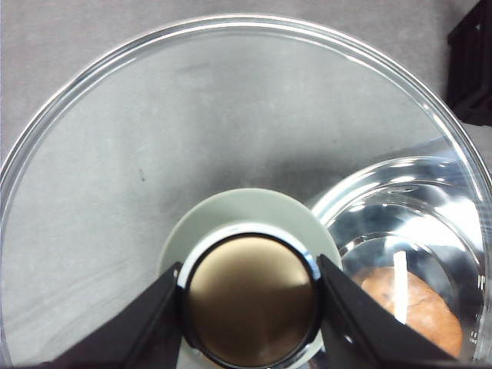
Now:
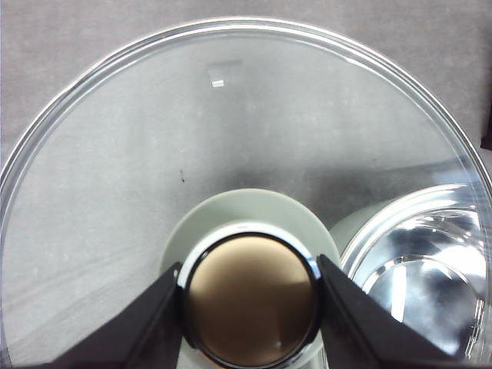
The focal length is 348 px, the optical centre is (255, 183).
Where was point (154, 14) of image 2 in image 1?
[101, 12]
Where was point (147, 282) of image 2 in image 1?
[115, 285]
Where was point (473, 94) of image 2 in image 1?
[430, 65]
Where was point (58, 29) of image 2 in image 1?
[4, 37]
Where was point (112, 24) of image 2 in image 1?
[58, 26]
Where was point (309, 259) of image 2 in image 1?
moved
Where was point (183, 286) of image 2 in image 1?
on the gripper
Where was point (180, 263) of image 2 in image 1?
on the gripper
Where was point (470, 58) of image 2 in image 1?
[425, 28]
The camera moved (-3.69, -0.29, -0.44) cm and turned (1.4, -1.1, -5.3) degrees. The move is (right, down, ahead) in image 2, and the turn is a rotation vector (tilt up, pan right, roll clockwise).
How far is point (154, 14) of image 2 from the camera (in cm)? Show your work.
Match in image 1: (101, 12)
Lens distortion: small
Without the rotation = (101, 12) rotated by (-1.4, 1.1, 5.3) degrees = (126, 11)
Parallax in x = 126 - 154 = -28 px
Pixels from centre = 126 - 255 = -129 px
Depth = (focal length * move right - pixels from centre * move ahead) / parallax = (348 * (-3.69) - (-129) * (-0.44)) / (-28) = (-1284.12 - 56.76) / (-28) = -1340.88 / (-28) = 47.9 cm
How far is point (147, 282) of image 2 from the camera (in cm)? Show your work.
Match in image 1: (115, 285)
Lens distortion: small
Without the rotation = (115, 285) rotated by (-1.4, 1.1, 5.3) degrees = (113, 280)
Parallax in x = 113 - 147 = -34 px
Pixels from centre = 113 - 255 = -142 px
Depth = (focal length * move right - pixels from centre * move ahead) / parallax = (348 * (-3.69) - (-142) * (-0.44)) / (-34) = (-1284.12 - 62.48) / (-34) = -1346.6 / (-34) = 39.6 cm
